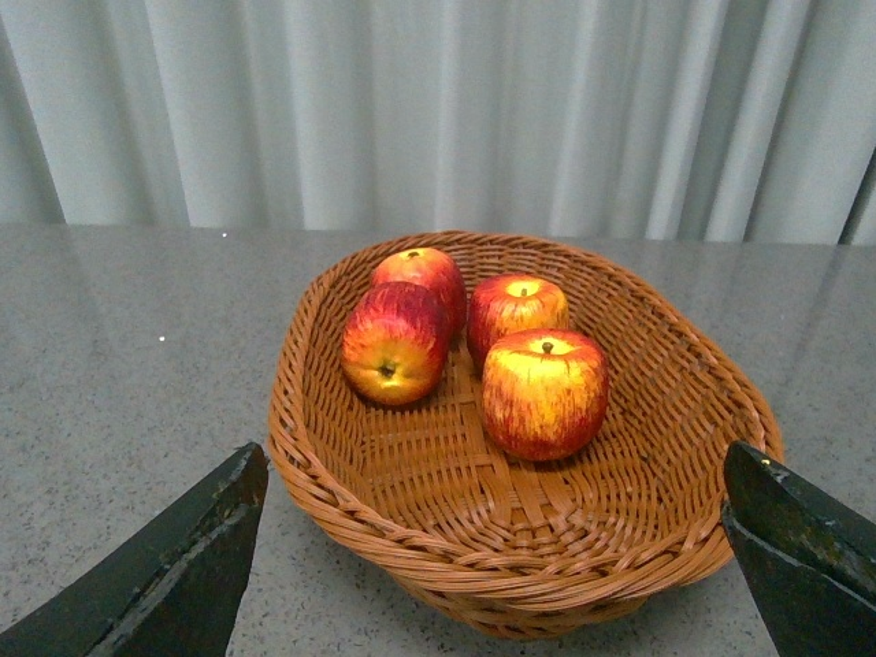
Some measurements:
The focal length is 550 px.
Operator: Please report the left/right offset of the apple basket at x=649, y=485 from the gripper. Report lengths in millimeters.
Robot: Right: 100 millimeters.
Operator: How far away does the apple basket at x=649, y=485 sit from the point where this was shot in millimeters?
Robot: About 278 millimeters.
